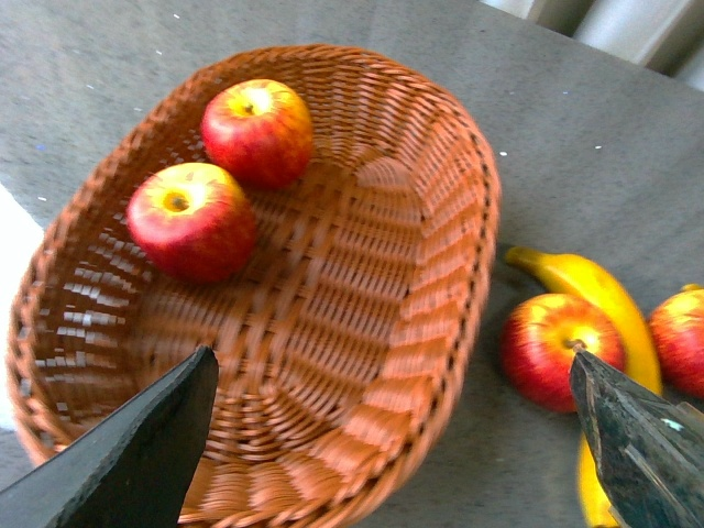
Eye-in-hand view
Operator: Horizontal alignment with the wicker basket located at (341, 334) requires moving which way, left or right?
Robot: Left, I think.
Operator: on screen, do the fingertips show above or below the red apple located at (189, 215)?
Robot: In the image, the fingertips are below the red apple located at (189, 215).
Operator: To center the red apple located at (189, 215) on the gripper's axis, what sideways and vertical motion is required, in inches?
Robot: To line the gripper up with the red apple located at (189, 215) in its own frame, it should move 3.9 in to the left and 1.0 in down.
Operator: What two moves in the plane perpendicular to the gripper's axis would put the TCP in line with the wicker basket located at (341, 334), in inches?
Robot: Move 0.6 in to the left and 4.3 in down.
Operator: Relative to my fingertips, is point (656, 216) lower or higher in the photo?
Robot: In the photo, point (656, 216) appears higher than the fingertips.
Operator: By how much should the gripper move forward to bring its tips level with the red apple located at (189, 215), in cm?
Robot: 14.8 cm or so.
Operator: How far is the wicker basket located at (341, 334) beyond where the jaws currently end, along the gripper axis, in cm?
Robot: Approximately 14.6 cm.
